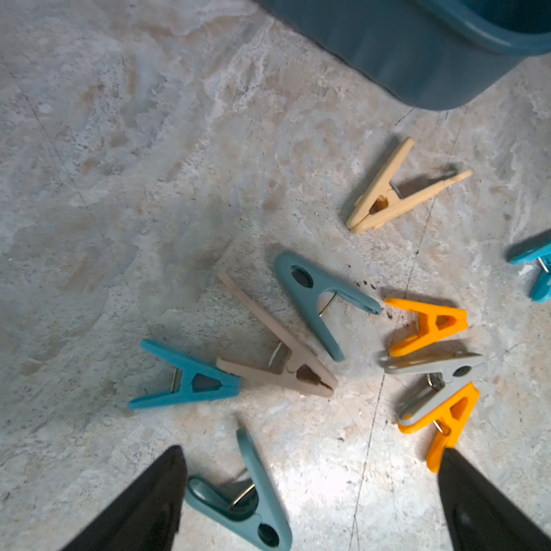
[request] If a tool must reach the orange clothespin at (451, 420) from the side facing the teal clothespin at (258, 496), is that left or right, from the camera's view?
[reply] left
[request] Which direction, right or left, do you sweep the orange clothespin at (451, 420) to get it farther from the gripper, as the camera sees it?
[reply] right
